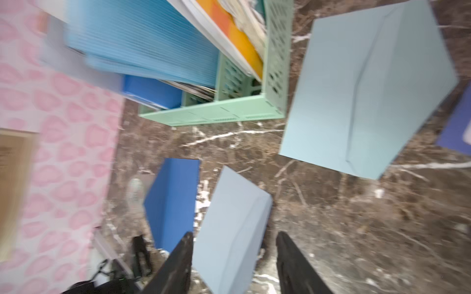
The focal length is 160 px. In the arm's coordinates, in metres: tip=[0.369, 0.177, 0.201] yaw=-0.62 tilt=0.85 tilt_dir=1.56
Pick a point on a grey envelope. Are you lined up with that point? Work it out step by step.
Grey envelope: at (234, 203)
Going straight down, the gripper lands at: (302, 206)
Error right in the image: about -0.125 m
Error up in the image: about -0.003 m
Image right, in the arm's axes = (cos(yaw), sin(yaw)) = (cos(-0.62), sin(-0.62)) = (0.814, -0.581)
Image up, in the arm's axes = (-sin(yaw), cos(yaw)) = (0.581, 0.814)
Move = error right * image right + error up * image up = -0.125 * (0.814, -0.581) + (-0.003) * (0.581, 0.814) = (-0.103, 0.070) m
Target = tip + move = (0.369, 0.177) + (-0.103, 0.070) = (0.266, 0.247) m
Length of the move = sqrt((-0.103)^2 + 0.070^2) = 0.125 m
Lined up (within 0.02 m)? 0.125 >= 0.02, so no
